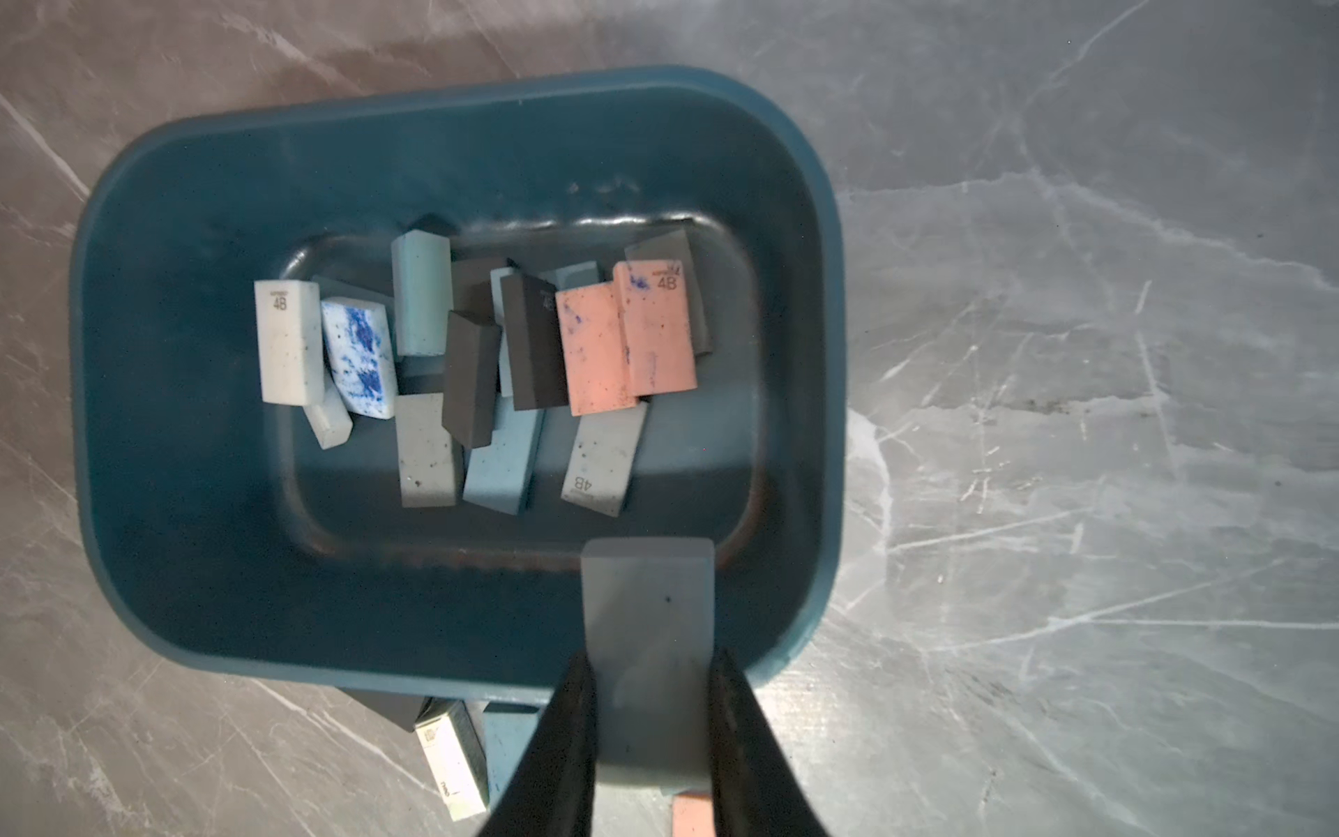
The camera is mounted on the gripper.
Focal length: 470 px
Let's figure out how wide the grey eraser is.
22 mm.

